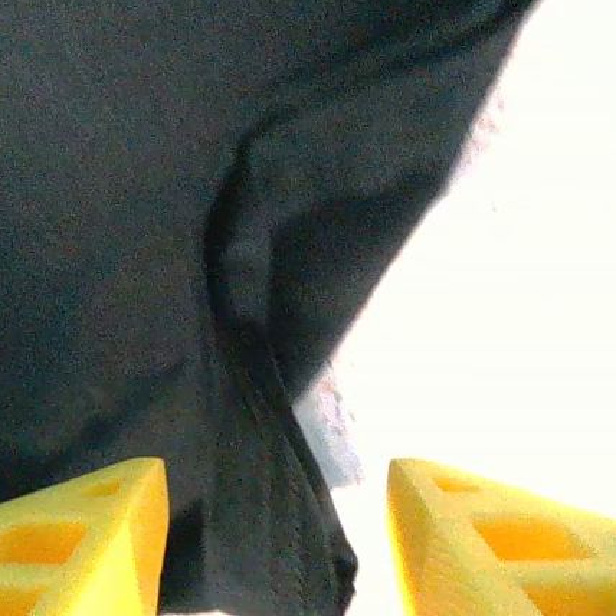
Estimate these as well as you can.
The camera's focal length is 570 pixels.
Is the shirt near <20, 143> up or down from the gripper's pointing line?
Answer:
Move up.
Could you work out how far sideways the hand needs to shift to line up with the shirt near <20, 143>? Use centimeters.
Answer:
About 7.7 cm to the left.
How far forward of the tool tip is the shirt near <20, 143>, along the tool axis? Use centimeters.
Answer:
10.2 cm more.
